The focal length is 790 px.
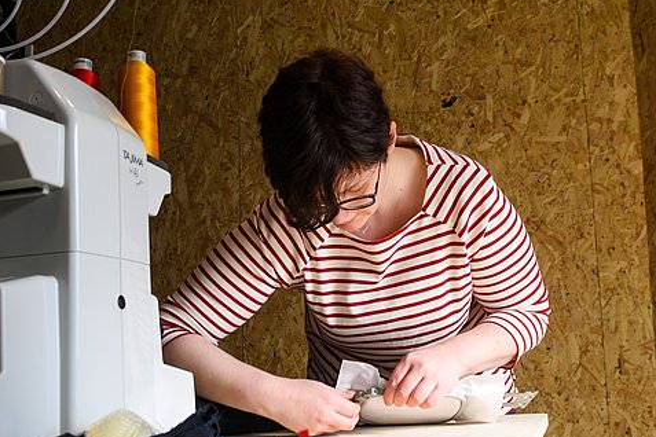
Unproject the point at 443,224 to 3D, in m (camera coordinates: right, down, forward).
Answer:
(0.22, 0.01, 1.51)

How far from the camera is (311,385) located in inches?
47.1

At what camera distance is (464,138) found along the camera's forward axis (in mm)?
3150

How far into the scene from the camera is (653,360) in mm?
2801

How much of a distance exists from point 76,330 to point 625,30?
271 cm

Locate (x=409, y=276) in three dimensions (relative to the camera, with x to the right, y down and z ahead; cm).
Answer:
(15, 11, 154)

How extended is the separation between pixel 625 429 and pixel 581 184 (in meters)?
0.88

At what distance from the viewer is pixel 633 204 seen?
9.58ft

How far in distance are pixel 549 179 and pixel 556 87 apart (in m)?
0.35

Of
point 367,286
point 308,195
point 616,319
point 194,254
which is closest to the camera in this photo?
point 308,195

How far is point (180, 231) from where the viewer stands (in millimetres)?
3420

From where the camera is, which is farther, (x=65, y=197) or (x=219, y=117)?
(x=219, y=117)

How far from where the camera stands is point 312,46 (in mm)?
3427

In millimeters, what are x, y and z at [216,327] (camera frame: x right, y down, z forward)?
(-214, 210, 1496)

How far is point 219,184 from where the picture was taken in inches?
135

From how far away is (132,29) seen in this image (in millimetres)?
3662

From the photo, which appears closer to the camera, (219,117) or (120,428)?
(120,428)

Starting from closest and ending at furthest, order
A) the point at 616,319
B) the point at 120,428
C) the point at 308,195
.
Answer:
the point at 120,428 < the point at 308,195 < the point at 616,319

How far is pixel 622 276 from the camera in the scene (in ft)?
9.47

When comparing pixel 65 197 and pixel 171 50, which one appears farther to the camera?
pixel 171 50

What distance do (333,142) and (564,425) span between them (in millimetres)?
2022

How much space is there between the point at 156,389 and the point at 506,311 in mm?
750

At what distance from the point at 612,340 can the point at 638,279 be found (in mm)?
230
